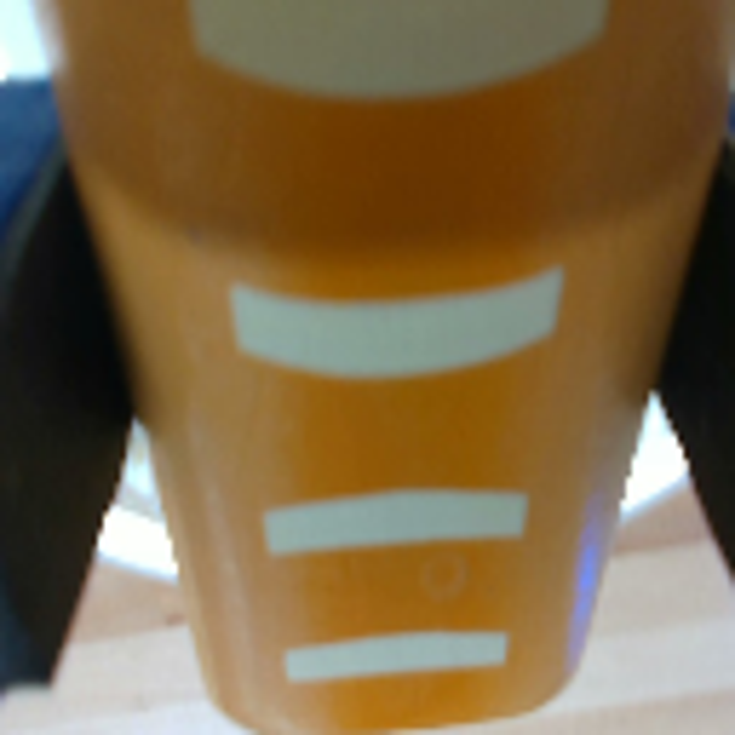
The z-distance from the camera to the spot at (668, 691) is 26.5 centimetres.
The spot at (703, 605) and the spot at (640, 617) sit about 2.1 centimetres from each other.
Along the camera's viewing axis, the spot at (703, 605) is 23.9 centimetres out.
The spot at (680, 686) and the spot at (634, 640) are 3.1 centimetres apart.
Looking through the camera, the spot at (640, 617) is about 24.1 centimetres away.
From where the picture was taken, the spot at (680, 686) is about 26.2 centimetres away.
